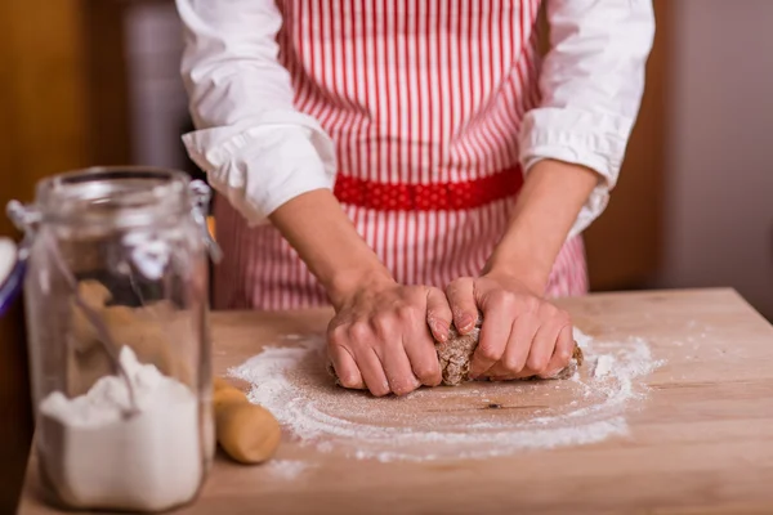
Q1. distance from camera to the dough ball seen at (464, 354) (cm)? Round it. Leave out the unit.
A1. 131

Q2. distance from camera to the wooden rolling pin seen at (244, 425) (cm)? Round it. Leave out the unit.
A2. 118

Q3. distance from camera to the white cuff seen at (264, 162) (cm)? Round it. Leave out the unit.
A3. 145

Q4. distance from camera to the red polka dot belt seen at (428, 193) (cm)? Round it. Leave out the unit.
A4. 162

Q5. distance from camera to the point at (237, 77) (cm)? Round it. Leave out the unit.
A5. 150

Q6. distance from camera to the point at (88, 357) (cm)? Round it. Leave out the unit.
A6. 112

